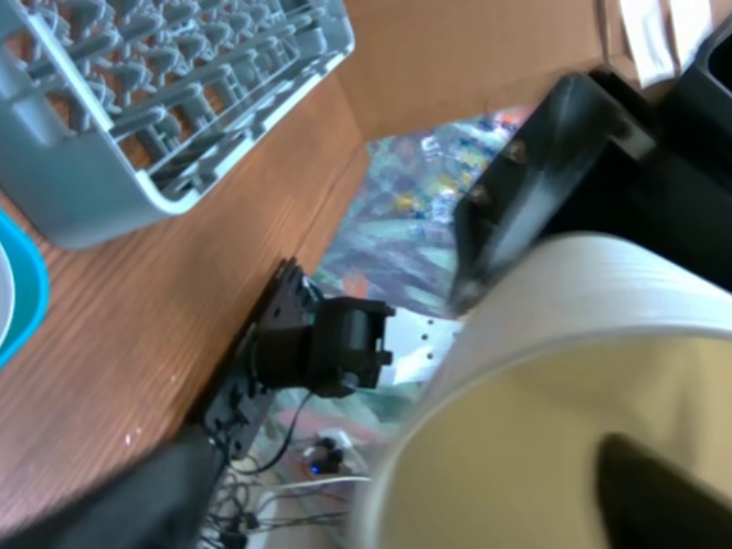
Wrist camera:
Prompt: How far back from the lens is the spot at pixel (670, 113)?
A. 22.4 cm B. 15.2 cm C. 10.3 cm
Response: B. 15.2 cm

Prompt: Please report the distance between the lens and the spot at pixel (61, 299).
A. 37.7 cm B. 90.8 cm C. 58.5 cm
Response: A. 37.7 cm

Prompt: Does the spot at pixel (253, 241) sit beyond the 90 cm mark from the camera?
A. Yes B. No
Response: B. No

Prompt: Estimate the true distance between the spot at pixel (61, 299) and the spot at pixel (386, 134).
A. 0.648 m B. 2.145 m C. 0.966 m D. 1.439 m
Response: A. 0.648 m

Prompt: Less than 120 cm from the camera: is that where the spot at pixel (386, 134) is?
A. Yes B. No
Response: A. Yes

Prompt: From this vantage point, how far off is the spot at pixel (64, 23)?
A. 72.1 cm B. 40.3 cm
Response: B. 40.3 cm

